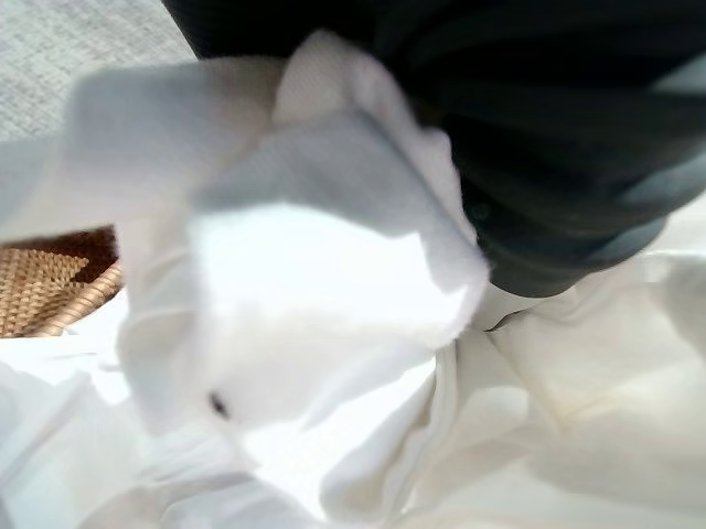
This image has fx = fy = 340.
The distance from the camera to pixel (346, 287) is 60 millimetres.
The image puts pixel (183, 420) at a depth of 66 millimetres.
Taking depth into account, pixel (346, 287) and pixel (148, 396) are 43 millimetres apart.
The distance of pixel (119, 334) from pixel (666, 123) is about 97 millimetres.
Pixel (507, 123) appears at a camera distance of 57 millimetres.
